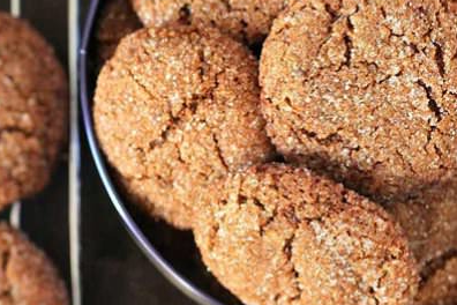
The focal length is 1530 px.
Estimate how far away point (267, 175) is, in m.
0.43
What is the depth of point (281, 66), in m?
0.43
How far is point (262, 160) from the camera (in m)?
0.45
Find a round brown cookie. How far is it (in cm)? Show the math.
Position in the image: (307, 252)
Opposite edges: (205, 208), (411, 296)
Apparent size = √((411 - 205)² + (296 - 208)²) = 224 px
Physical size ≈ 6.3 cm
Depth = focal length · physical size / apparent size = 1530 · 6.3 / 224 = 43.0 cm
